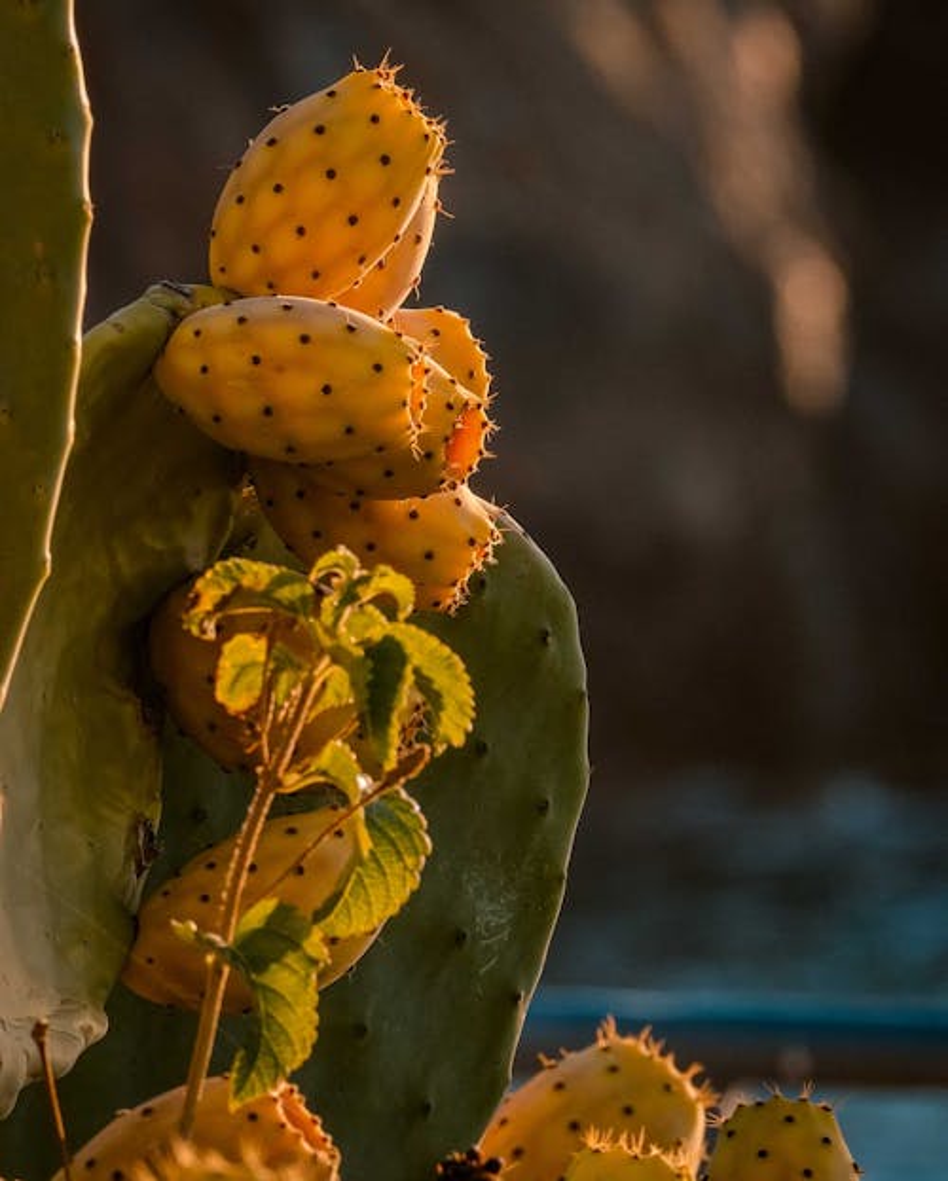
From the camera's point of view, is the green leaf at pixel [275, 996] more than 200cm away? No.
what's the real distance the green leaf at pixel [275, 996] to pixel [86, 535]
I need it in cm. roughly 27.7cm
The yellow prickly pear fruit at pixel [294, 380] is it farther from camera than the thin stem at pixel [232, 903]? Yes.
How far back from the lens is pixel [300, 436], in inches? 47.4in.
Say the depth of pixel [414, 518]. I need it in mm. That's 1245mm.
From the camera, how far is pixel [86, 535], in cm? The depth is 124.1cm.
